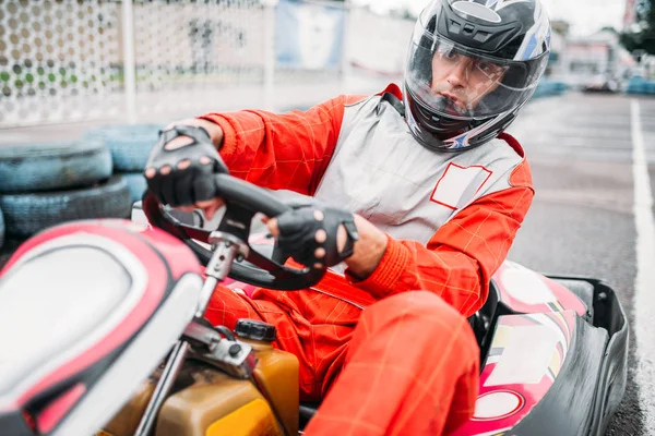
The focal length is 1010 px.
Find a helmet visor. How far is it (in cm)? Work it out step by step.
Position in the image: (466, 79)
Edge pixels: (407, 65), (533, 92)
Apparent span = √((533 − 407)² + (92 − 65)²) = 129 px
True span ≈ 21.6 cm
Depth = focal length × true span / apparent span = 1010 × 21.6 / 129 = 169.1 cm
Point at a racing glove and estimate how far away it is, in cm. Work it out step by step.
Position in the image: (314, 232)
Edge pixels: (277, 217), (353, 247)
Apparent span = √((353 − 277)² + (247 − 217)²) = 82 px
True span ≈ 10.6 cm
Depth = focal length × true span / apparent span = 1010 × 10.6 / 82 = 130.6 cm
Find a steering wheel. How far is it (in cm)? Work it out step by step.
Position in the image: (240, 229)
Edge pixels: (146, 192), (319, 279)
Apparent span = √((319 − 146)² + (279 − 192)²) = 194 px
True span ≈ 27.1 cm
Depth = focal length × true span / apparent span = 1010 × 27.1 / 194 = 141.1 cm
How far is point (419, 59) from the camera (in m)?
1.75
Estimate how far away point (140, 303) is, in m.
1.19
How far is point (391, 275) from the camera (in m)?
1.44
